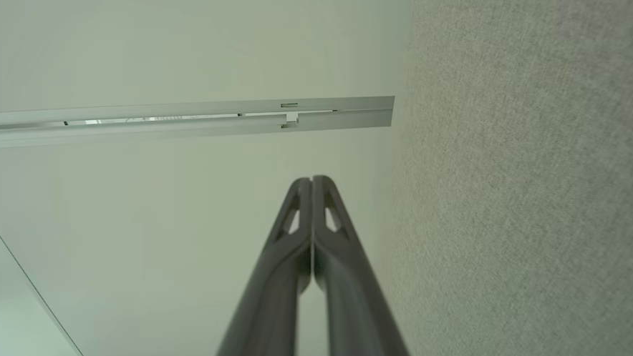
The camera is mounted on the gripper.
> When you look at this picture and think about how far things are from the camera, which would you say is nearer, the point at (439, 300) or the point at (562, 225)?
the point at (562, 225)
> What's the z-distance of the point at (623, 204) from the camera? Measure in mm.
132 mm
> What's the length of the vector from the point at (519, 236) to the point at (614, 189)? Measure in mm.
64 mm
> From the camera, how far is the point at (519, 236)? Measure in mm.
193 mm
